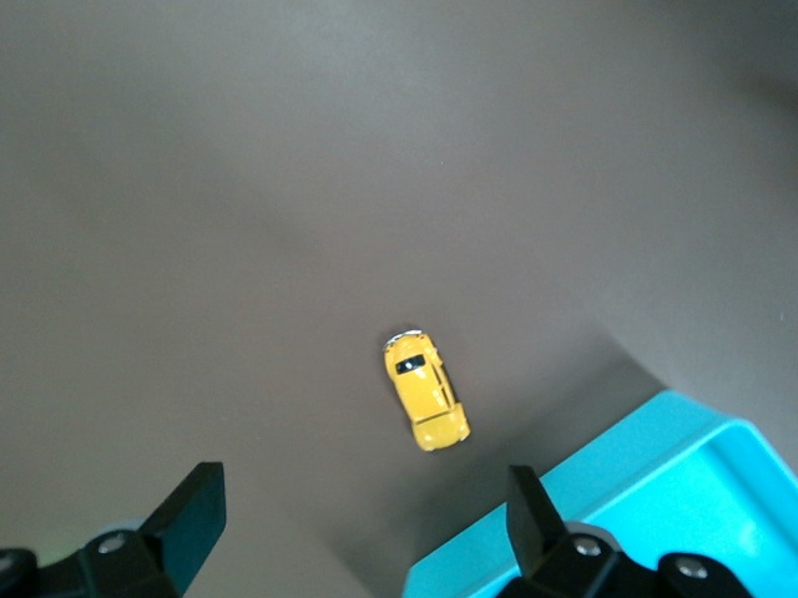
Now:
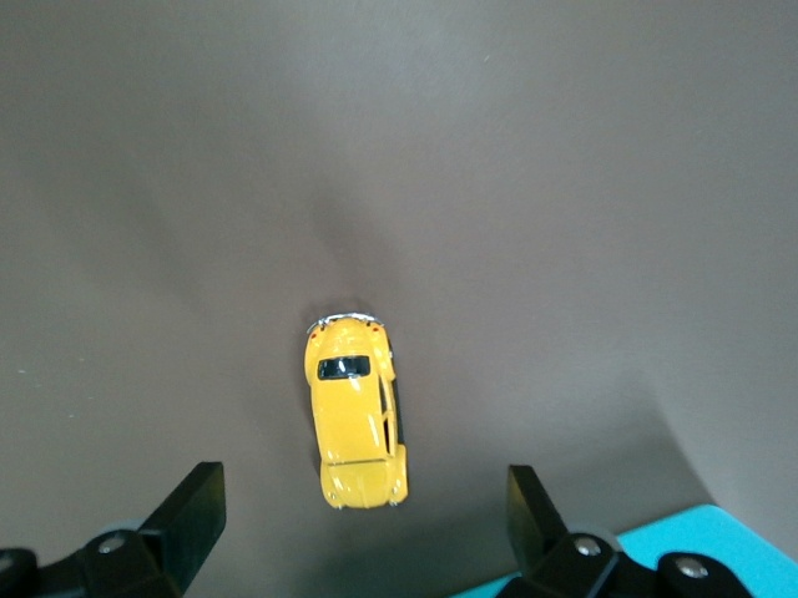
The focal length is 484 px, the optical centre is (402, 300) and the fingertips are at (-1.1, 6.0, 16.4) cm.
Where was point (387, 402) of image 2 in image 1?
[441, 378]
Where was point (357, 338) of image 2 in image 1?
[413, 345]
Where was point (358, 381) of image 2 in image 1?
[420, 370]
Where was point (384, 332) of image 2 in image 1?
[428, 337]
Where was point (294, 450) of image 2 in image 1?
[394, 421]
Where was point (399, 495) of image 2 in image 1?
[465, 433]
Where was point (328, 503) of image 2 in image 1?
[423, 450]
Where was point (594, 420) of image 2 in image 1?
[573, 357]
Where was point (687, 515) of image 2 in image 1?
[652, 401]
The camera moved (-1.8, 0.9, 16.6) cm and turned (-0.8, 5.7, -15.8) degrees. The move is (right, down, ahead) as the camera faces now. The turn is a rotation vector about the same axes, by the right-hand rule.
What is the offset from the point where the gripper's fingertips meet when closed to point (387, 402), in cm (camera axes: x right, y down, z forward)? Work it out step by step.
In image 1: (441, 378)
Lens distortion: small
With the camera's turn undone = (441, 378) rotated by (0.8, -5.7, 15.8) degrees = (372, 372)
Parallax in y = 372 - 402 = -30 px
Pixels from centre = 372 - 300 = 72 px
Depth = (focal length * move down - pixels from centre * move ahead) / parallax = (484 * 0.9 - 72 * 16.6) / (-30) = (435.6 - 1195.2) / (-30) = -759.6 / (-30) = 25.3 cm
Right of the camera = (x - centre x) * depth / focal length = (387 - 402) * 25.3 / 484 = -0.8 cm
Down from the camera = (y - centre y) * depth / focal length = (402 - 300) * 25.3 / 484 = 5.3 cm
Offset = (right, down, depth) - fingertips = (-0.8, 5.3, 25.3) - (-1.1, 6.0, 16.4) = (0.3, -0.7, 8.9) cm
Between the fingers? no
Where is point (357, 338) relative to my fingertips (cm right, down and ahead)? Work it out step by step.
In image 1: (413, 345)
Lens distortion: small
With the camera's turn undone = (413, 345) rotated by (0.8, -5.7, 15.8) degrees = (354, 333)
Parallax in y = 333 - 338 = -5 px, too small to triangulate
Estimated depth ≈ 24.7 cm
Right of the camera = (x - centre x) * depth / focal length = (357 - 402) * 24.7 / 484 = -2.3 cm
Down from the camera = (y - centre y) * depth / focal length = (338 - 300) * 24.7 / 484 = 1.9 cm
Offset = (right, down, depth) - fingertips = (-2.3, 1.9, 24.7) - (-1.1, 6.0, 16.4) = (-1.2, -4.1, 8.3) cm
Between the fingers? no
